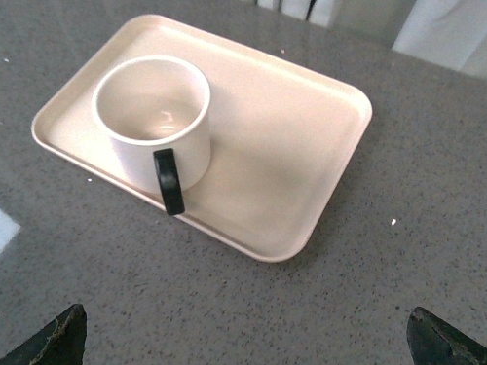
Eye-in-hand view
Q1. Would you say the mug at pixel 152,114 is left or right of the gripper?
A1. left

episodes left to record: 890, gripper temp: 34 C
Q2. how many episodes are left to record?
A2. 890 episodes

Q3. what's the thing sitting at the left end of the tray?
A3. a white mug

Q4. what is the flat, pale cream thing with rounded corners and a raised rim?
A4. It's a shallow rectangular tray.

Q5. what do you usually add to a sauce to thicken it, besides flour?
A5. cornstarch

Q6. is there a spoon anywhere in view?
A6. no, no spoon

